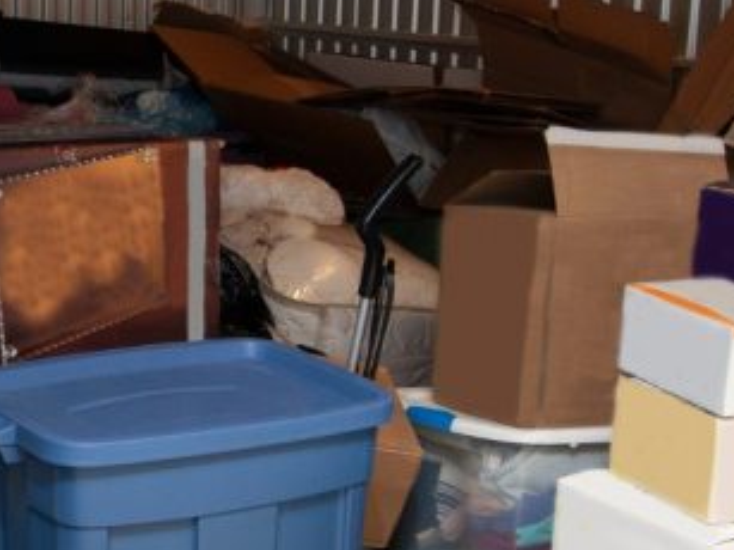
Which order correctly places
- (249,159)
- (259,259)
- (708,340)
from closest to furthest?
1. (708,340)
2. (259,259)
3. (249,159)

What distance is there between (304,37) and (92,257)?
252cm

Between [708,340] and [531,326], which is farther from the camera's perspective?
[531,326]

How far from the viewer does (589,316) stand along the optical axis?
276cm

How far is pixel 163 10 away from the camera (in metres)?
4.85

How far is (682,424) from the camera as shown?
207 cm

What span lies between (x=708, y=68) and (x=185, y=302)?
1168mm

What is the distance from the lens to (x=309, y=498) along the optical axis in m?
2.46

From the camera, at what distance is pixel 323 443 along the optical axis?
244 cm

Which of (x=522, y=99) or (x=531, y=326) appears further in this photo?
(x=522, y=99)

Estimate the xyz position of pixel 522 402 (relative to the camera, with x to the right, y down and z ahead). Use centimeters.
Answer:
(25, 21, 274)

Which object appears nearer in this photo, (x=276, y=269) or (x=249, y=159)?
(x=276, y=269)

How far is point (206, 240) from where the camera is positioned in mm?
3022

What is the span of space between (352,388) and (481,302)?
356 mm

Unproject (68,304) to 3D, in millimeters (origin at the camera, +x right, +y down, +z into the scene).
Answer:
(-524, 51, 2844)

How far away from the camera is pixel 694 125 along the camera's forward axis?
336 cm

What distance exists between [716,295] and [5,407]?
101 centimetres

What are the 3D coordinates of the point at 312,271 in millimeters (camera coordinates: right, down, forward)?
(-106, -6, 3123)

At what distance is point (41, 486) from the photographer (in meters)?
2.31

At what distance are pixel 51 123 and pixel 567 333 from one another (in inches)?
47.4

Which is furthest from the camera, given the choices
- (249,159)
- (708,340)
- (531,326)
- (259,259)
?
(249,159)

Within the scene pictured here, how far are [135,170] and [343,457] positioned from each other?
29.5 inches

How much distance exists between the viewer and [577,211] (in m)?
2.73
